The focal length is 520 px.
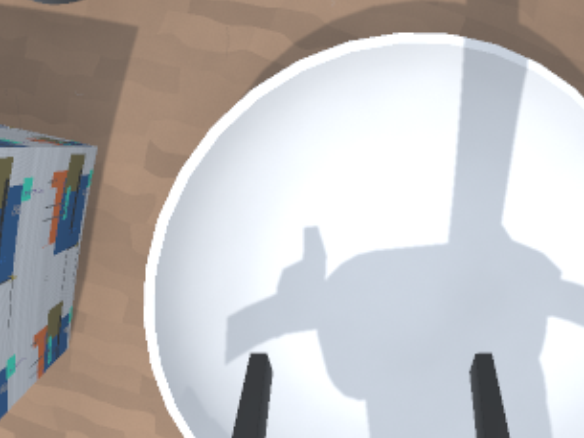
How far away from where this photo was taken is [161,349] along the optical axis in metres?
0.149

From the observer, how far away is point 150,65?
0.595ft

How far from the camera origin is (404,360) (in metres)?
0.194

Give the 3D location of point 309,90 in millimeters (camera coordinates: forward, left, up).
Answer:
(151, -5, 38)

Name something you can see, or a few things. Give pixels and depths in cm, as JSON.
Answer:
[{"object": "bowl", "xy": [399, 278], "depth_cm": 19.0}]

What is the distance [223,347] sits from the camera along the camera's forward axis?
0.175m

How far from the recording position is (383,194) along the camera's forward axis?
0.185 m

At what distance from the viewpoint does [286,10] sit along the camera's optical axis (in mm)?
180

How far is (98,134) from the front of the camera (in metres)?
0.184

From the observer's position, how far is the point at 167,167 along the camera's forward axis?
186 millimetres

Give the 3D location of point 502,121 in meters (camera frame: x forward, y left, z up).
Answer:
(0.165, -0.071, 0.033)
